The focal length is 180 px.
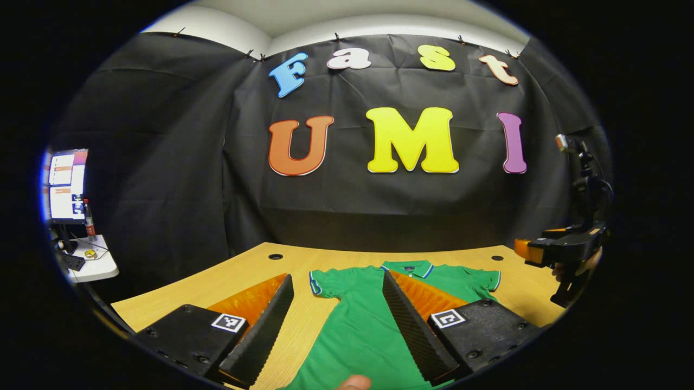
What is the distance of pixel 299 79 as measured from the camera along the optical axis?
70.3 centimetres

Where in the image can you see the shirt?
(358,331)

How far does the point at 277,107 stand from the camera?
2.348 ft

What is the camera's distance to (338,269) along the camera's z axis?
0.499m

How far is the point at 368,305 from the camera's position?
1.050 ft

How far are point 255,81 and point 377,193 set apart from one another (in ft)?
3.357

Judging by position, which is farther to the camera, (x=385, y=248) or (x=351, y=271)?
(x=385, y=248)

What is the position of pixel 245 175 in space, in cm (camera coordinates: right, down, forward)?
(-46.4, -11.8, 70.4)

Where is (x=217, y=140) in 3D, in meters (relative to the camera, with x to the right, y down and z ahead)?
(-0.656, -0.334, 0.663)

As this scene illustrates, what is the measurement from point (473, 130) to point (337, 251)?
0.769 meters

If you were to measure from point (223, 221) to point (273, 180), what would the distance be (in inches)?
14.22

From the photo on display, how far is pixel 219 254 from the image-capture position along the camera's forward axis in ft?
2.111

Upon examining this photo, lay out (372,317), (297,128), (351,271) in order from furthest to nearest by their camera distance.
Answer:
(297,128), (351,271), (372,317)

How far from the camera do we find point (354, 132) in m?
0.656

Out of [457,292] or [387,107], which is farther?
[387,107]

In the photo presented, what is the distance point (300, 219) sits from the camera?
68.2 cm

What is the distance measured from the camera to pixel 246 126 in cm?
70.6

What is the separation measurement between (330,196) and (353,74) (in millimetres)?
693
